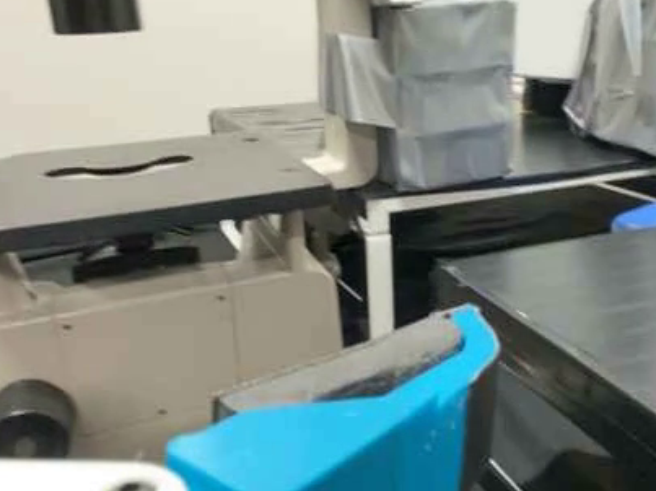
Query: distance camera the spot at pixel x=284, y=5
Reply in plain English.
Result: The spot at pixel x=284, y=5 appears at a camera distance of 120.6 centimeters.
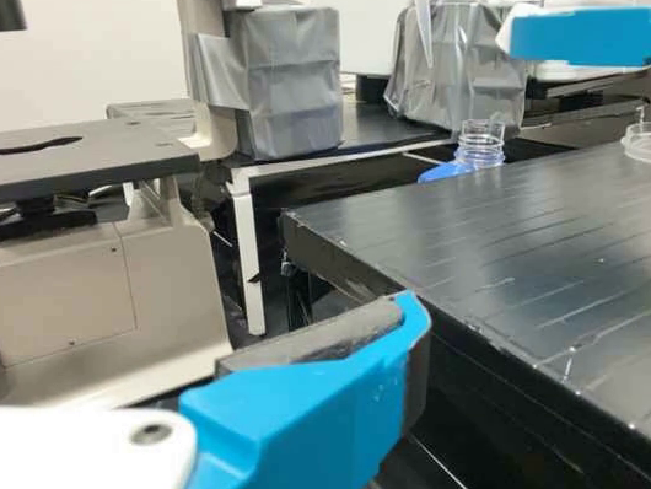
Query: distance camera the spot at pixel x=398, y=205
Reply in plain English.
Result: The spot at pixel x=398, y=205 appears at a camera distance of 31.7 centimeters.
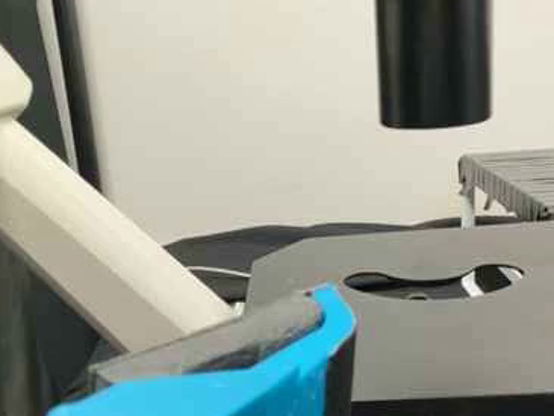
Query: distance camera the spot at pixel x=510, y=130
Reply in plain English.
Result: The spot at pixel x=510, y=130 appears at a camera distance of 120.2 centimeters.
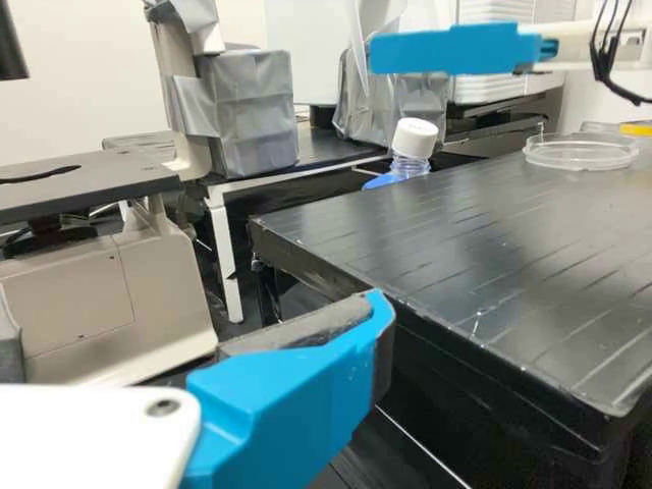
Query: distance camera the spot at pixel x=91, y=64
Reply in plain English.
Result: The spot at pixel x=91, y=64 appears at a camera distance of 92.9 centimeters.
